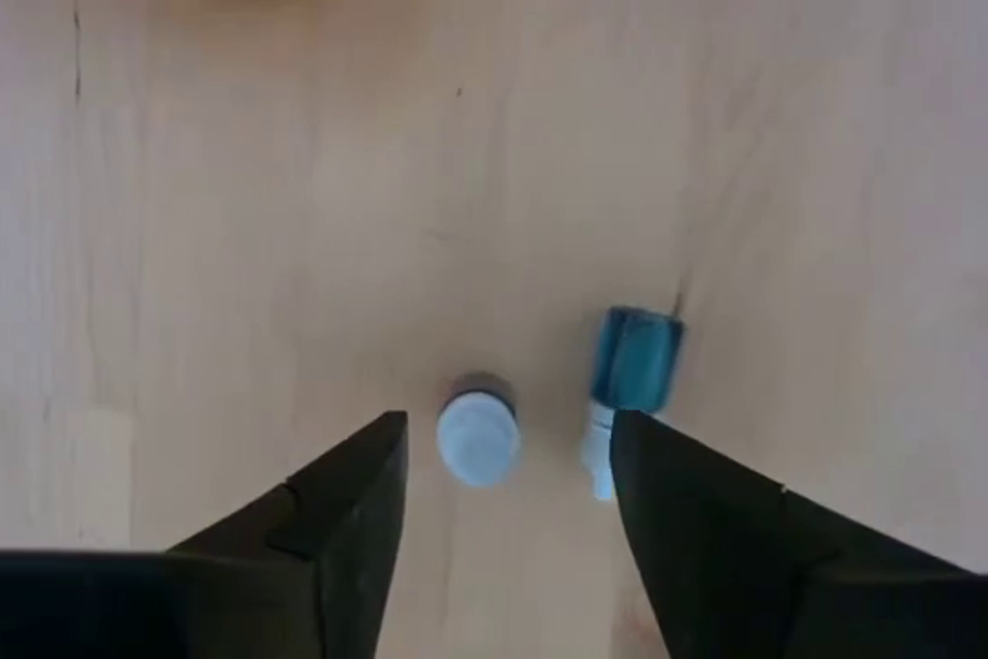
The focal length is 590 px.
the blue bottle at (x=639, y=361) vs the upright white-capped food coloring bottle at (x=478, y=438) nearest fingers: The upright white-capped food coloring bottle
